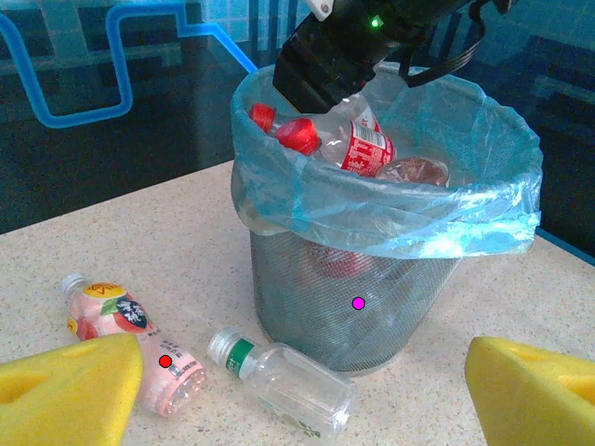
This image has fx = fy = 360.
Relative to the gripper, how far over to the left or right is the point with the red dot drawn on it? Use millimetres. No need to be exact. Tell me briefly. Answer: 134 millimeters to the left, roughly.
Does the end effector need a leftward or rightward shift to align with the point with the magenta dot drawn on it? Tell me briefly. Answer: Right, as far as I can tell.
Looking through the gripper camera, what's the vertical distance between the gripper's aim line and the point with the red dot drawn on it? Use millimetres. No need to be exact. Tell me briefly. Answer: Looks like 209 millimeters down.
